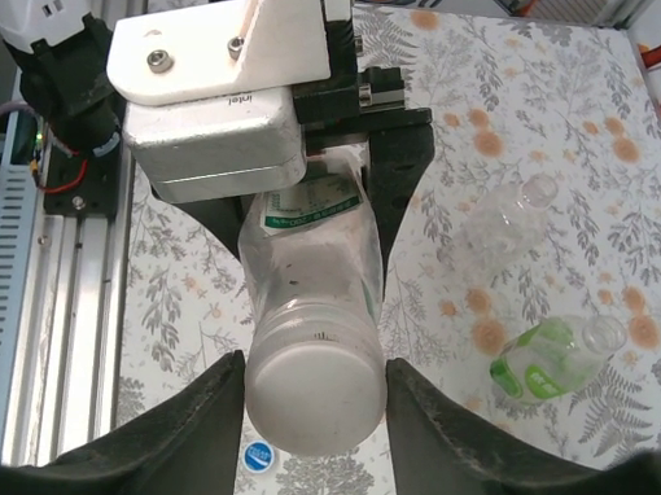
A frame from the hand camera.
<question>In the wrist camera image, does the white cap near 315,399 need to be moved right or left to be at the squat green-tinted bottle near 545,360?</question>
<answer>Right</answer>
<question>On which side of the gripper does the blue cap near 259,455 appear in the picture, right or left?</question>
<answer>Left</answer>
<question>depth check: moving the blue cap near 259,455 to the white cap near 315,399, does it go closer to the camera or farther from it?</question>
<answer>Closer</answer>
